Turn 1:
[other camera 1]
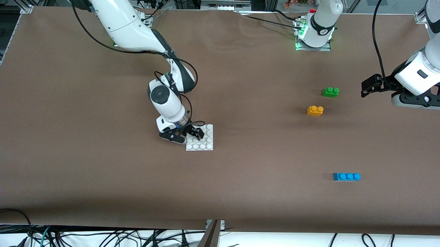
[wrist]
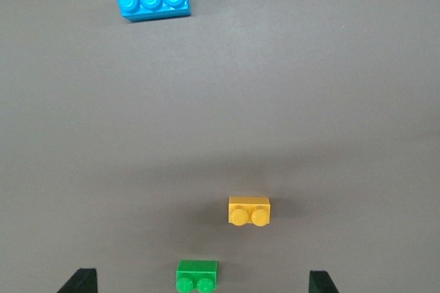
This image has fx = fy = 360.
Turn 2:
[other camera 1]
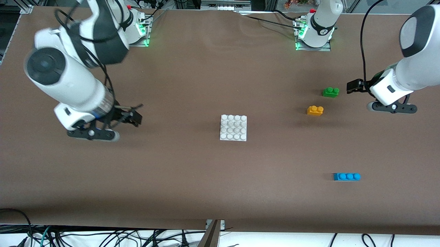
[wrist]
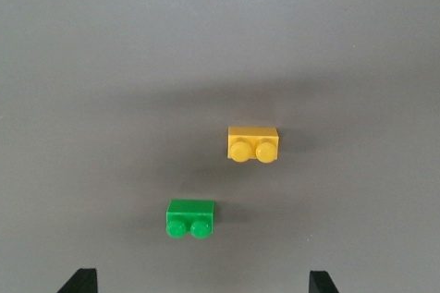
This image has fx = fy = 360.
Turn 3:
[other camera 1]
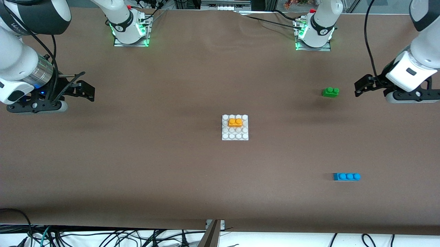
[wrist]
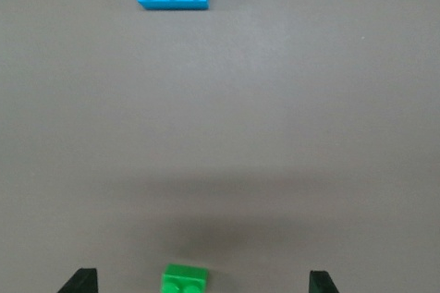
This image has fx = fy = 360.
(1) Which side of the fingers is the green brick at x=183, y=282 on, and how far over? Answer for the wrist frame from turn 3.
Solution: Compared with the fingertips, the green brick at x=183, y=282 sits off to the side by 5.5cm to the left.
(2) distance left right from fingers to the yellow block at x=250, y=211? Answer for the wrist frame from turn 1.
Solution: With respect to the gripper tips, the lateral displacement of the yellow block at x=250, y=211 is 4.4cm to the right.
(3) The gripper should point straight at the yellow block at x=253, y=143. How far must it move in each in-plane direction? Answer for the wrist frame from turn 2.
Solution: The sideways and vertical offset from the gripper's axis to the yellow block at x=253, y=143 is 4.2cm to the right and 3.7cm up.
